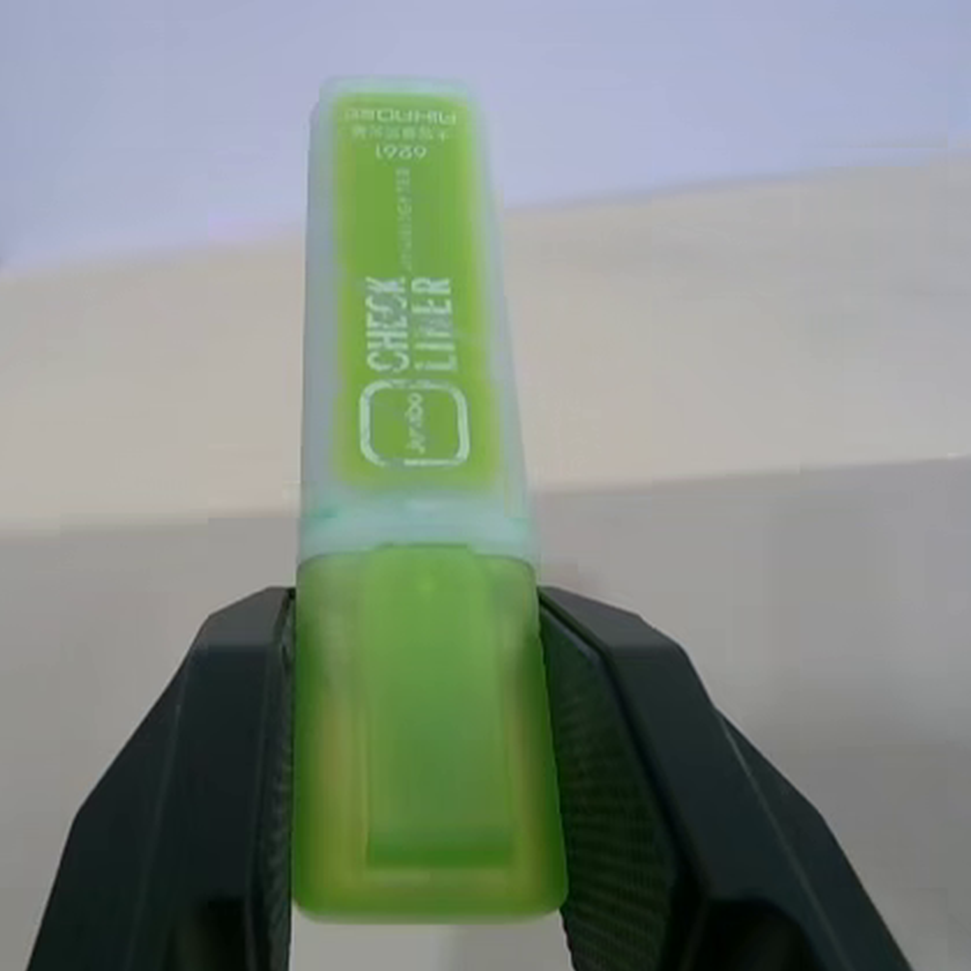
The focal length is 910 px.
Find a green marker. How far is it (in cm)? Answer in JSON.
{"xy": [426, 773], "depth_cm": 8.5}
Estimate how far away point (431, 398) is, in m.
0.107
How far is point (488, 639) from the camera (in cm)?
9.1
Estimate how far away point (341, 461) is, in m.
0.103
